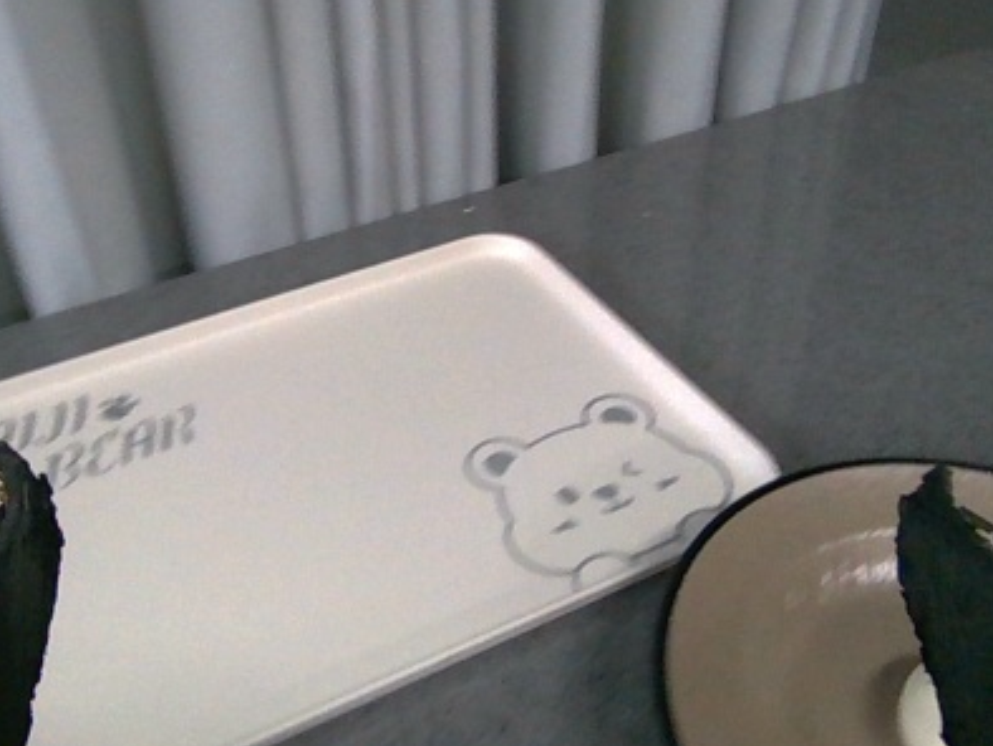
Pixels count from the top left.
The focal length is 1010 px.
(1) Where do I need to move, side to side and up and down, to be pointing at the plate at column 792, row 646?
a: 14.3 centimeters left; 21.9 centimeters down
b: 14.3 centimeters left; 21.9 centimeters up
c: 14.3 centimeters right; 21.9 centimeters up
d: 14.3 centimeters right; 21.9 centimeters down
Solution: d
(2) How much approach distance remains between the fingertips and the plate at column 792, row 646?
a: 17.9 centimeters
b: 39.2 centimeters
c: 187.6 centimeters
d: 85.7 centimeters
Solution: a
